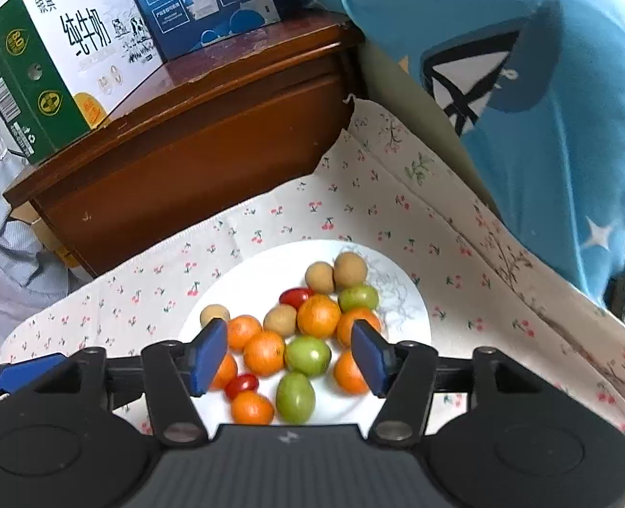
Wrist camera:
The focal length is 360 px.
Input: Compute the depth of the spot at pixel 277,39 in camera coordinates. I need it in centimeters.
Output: 33.9
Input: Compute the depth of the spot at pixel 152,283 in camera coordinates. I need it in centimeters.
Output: 37.8
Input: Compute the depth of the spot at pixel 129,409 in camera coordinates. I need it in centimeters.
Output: 27.3
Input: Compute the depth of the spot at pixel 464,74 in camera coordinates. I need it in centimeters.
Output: 17.8
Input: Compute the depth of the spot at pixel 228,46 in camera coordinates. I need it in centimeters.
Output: 41.2
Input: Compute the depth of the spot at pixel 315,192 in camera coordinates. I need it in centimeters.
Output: 40.5
